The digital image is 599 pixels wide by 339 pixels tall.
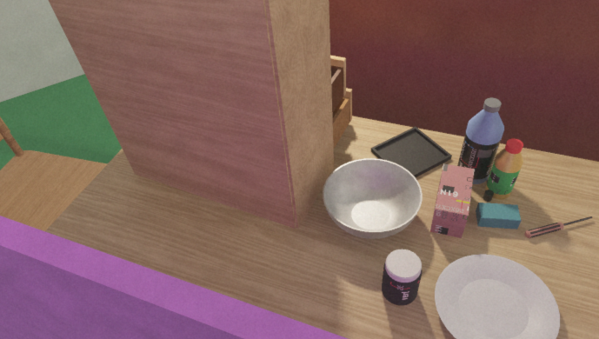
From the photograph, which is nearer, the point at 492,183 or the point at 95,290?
the point at 95,290

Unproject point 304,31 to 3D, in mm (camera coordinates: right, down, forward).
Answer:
(8, -218, 726)

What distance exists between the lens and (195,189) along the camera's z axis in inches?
40.35

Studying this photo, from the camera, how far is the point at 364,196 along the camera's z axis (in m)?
0.990

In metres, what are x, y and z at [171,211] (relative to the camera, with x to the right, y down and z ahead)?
(-0.288, 0.095, 1.012)

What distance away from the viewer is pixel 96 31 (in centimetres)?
79.5

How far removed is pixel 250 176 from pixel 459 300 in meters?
0.449

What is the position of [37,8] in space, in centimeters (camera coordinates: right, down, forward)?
(-143.0, -88.0, 247.4)

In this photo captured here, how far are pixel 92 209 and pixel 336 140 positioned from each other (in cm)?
59.6

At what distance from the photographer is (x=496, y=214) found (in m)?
0.902

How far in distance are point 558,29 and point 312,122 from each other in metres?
0.656

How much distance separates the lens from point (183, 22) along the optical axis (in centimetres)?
68.8

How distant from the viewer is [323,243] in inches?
36.19

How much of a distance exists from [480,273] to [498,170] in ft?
0.710

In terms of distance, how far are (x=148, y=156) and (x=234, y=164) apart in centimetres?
25.2

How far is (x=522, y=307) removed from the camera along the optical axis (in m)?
0.789

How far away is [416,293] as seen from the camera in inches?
31.56

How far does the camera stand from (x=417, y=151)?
3.544 ft

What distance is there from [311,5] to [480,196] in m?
0.546
